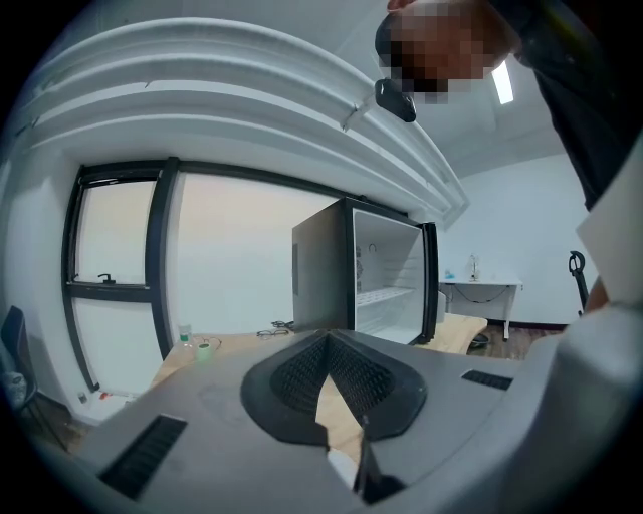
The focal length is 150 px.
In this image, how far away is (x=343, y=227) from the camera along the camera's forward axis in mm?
326

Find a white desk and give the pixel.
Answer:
(491, 282)

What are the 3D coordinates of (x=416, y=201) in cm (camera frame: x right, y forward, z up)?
(115.6, 166.2, 69.3)

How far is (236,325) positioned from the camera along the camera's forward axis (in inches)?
35.21

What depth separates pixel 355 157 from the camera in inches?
44.78

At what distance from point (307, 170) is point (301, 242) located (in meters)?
0.815

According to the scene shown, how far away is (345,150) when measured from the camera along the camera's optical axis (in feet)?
3.524

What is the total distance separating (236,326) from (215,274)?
37.9cm

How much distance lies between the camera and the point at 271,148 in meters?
0.791

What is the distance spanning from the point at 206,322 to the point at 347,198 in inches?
43.36

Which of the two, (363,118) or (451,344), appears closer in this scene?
(451,344)

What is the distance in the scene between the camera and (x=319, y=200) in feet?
4.242

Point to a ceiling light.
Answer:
(502,83)

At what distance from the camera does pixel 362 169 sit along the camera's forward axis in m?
1.172

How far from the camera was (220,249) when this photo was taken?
882 mm

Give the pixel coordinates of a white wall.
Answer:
(512, 222)

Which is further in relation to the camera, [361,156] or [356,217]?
[361,156]

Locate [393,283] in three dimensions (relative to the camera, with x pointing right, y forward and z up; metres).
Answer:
(0.304, 0.624, -0.118)

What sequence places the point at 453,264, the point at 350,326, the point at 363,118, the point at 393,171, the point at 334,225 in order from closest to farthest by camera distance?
the point at 350,326 < the point at 334,225 < the point at 363,118 < the point at 393,171 < the point at 453,264

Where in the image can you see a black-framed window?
[116,232]

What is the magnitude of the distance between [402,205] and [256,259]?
177.3 centimetres
